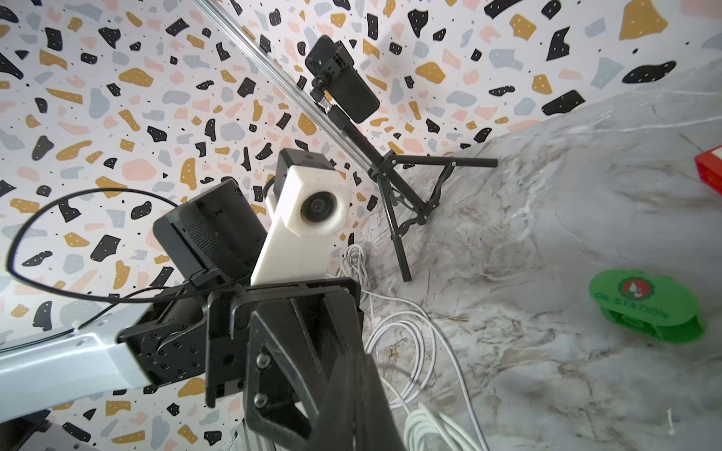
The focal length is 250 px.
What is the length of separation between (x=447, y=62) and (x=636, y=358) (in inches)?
19.27

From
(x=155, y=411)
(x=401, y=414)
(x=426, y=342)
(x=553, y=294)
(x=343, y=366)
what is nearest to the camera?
(x=343, y=366)

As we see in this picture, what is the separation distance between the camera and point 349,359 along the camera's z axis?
89 millimetres

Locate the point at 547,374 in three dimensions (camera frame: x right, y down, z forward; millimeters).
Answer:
(191, 140, 251)

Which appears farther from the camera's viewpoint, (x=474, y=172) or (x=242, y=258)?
(x=474, y=172)

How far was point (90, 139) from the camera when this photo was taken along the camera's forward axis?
0.558m

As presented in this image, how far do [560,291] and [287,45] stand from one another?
2.433ft

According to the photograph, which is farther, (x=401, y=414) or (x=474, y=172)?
(x=474, y=172)

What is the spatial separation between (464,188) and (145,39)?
810 millimetres

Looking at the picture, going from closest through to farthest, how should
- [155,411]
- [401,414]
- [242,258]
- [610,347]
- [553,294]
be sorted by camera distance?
[242,258]
[610,347]
[553,294]
[401,414]
[155,411]

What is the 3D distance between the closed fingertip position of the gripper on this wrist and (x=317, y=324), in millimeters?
71

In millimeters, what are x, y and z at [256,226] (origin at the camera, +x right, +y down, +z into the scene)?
(-84, 2, 215)

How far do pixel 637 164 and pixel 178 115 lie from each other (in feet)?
2.852

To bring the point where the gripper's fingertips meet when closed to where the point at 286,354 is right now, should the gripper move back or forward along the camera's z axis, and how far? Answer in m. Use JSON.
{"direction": "forward", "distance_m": 0.022}

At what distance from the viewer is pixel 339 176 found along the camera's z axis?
14.0 cm

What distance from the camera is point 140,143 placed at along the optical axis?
59.9cm

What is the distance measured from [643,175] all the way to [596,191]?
1.62 inches

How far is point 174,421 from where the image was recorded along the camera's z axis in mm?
596

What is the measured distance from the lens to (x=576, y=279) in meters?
0.279

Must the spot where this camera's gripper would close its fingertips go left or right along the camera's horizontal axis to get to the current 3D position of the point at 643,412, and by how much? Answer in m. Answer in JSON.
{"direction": "right", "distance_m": 0.222}

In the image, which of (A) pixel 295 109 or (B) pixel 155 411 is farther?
(A) pixel 295 109

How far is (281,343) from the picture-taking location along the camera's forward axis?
121 millimetres

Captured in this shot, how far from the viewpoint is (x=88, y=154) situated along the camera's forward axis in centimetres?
55.6

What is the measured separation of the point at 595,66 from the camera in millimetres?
384

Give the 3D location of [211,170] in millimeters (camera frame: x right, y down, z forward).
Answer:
(-380, -132, 667)

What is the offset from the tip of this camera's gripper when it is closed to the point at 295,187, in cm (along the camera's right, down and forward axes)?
(-3.1, -6.8, 3.3)

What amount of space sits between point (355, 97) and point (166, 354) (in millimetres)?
443
